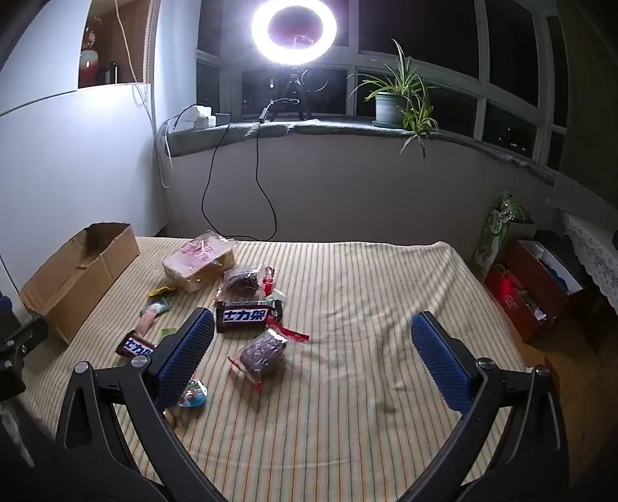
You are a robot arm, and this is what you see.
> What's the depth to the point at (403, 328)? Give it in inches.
Maybe 10.1 inches.
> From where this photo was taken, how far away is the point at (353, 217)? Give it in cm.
Close to 72.1 centimetres.
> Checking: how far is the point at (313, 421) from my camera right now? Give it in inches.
Its depth is about 6.5 inches.
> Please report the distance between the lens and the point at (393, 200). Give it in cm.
About 68.3 centimetres from the camera.
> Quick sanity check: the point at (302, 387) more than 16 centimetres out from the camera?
Yes.
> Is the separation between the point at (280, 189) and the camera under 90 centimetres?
Yes.
